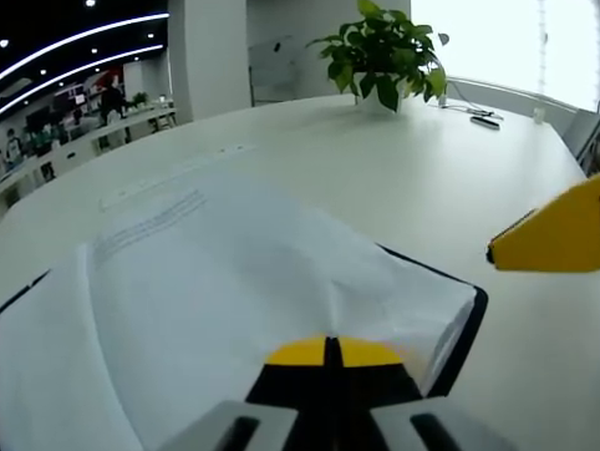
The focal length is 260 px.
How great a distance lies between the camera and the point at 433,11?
1.465 m

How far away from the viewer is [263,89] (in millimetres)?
3211

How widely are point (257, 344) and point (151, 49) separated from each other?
7134mm

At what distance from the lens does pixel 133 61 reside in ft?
14.408

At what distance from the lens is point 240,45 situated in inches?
91.66

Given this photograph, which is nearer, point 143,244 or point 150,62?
point 143,244

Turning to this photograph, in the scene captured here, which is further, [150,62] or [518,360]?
[150,62]

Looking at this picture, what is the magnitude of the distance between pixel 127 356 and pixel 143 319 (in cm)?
2.9

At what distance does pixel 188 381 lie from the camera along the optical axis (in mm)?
103

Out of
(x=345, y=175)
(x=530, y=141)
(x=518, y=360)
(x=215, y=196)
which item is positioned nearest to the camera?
(x=518, y=360)

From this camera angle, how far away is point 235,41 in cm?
226.6

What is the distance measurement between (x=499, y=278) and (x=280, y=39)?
339.8 centimetres

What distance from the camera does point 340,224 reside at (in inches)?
8.08

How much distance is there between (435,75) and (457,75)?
1570 mm

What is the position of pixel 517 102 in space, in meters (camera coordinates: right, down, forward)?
(1.631, -0.948, 1.322)

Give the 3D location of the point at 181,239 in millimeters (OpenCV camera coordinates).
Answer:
(-101, 12, 207)

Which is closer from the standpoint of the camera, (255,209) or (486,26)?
(255,209)

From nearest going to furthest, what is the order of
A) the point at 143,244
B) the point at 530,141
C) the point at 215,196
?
the point at 143,244 < the point at 215,196 < the point at 530,141

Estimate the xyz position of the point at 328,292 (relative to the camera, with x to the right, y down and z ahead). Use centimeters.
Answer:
(1.5, 3.7, 14.3)

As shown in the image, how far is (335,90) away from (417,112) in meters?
2.054

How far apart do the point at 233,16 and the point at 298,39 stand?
83.1 centimetres

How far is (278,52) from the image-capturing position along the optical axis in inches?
107.28

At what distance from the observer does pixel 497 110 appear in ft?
3.709
